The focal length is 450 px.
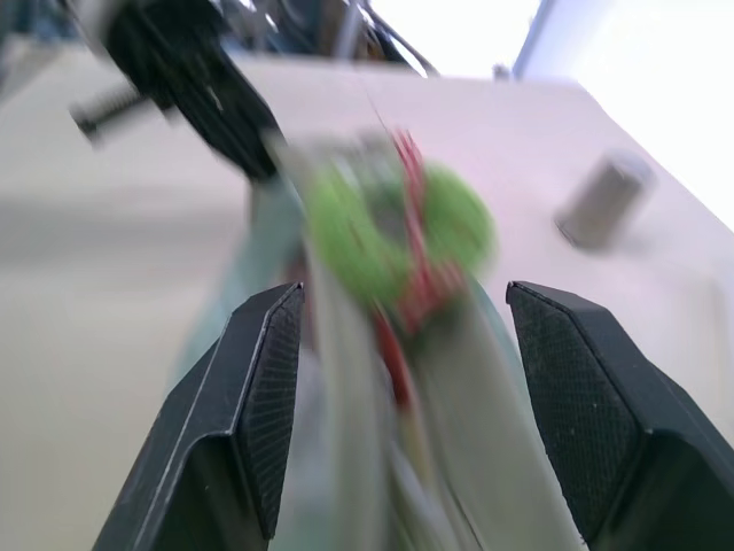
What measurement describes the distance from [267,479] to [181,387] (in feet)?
0.063

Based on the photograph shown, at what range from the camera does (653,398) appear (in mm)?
60

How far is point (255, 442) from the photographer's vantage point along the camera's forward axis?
0.209 ft

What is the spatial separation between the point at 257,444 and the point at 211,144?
0.651 ft

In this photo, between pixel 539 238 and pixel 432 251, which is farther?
pixel 539 238

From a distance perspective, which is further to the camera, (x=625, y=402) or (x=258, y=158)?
(x=258, y=158)

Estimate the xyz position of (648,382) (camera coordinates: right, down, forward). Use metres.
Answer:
(0.040, 0.015, 0.063)

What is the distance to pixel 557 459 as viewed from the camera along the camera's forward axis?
0.077m

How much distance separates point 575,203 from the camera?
0.437m

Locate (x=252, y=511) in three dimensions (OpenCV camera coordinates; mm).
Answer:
(-16, 35, 67)

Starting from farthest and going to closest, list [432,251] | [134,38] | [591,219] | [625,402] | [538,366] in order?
1. [591,219]
2. [134,38]
3. [432,251]
4. [538,366]
5. [625,402]

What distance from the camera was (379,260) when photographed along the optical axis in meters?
0.141

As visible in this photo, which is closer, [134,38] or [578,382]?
[578,382]

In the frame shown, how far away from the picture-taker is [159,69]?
0.697ft

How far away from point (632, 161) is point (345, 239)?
1.311ft

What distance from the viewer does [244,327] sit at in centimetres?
7.5

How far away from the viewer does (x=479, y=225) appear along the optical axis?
16.4 cm

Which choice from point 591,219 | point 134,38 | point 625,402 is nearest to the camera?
point 625,402

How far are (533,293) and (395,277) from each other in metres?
0.055

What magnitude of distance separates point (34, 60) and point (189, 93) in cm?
40.1

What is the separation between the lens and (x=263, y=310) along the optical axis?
79 millimetres

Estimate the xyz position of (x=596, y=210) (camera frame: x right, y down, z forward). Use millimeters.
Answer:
(228, -62, 436)

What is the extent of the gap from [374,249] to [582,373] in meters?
0.082
